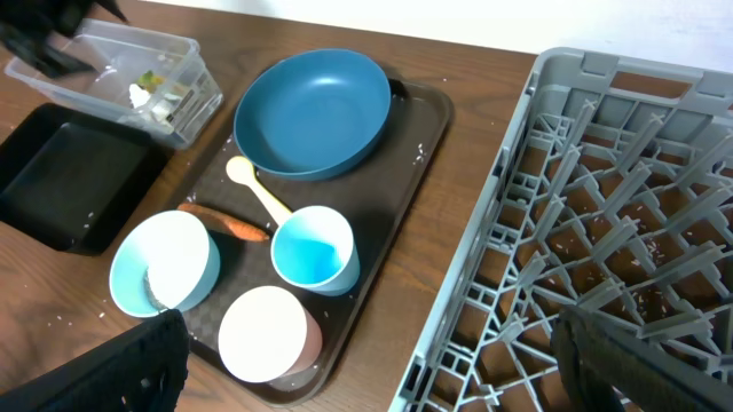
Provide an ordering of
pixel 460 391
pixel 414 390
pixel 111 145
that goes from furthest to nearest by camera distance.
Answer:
pixel 111 145 > pixel 460 391 > pixel 414 390

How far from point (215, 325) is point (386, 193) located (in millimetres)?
242

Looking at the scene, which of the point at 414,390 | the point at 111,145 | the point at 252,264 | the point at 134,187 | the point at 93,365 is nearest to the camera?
the point at 93,365

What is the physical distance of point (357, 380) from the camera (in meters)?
0.357

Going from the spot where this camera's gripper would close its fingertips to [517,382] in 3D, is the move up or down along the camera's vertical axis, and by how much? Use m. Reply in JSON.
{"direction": "down", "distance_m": 0.117}

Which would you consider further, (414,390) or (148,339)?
(414,390)

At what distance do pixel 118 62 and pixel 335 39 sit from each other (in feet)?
1.258

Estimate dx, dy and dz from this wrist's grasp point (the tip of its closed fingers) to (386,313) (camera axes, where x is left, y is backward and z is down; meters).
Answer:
(-0.024, -0.286, 0.076)

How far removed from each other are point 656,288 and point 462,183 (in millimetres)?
205

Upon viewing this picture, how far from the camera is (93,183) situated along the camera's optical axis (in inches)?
21.34

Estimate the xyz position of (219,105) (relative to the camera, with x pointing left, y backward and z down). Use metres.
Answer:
(0.217, -0.559, -0.149)

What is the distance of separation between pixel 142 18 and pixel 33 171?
0.361 m

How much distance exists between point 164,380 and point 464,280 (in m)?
0.275

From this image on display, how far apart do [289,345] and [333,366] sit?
8.6 cm

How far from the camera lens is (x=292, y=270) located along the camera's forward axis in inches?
13.91

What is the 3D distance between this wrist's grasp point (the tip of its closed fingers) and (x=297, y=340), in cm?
22.7

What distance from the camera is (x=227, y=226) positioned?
443mm

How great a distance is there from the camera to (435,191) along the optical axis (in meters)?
0.431

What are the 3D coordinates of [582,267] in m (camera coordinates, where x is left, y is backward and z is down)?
(-0.209, -0.351, 0.060)

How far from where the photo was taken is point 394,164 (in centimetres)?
45.6

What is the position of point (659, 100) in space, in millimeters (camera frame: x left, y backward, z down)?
(-284, -352, -100)

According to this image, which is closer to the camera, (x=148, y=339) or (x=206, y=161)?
(x=148, y=339)

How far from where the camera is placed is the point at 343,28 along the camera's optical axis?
59.4 centimetres

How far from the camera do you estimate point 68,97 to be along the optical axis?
514mm

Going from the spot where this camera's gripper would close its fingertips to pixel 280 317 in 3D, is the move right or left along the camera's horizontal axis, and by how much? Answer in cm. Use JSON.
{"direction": "left", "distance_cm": 7.0}

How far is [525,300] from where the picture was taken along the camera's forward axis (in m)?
0.342

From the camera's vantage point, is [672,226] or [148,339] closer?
[148,339]
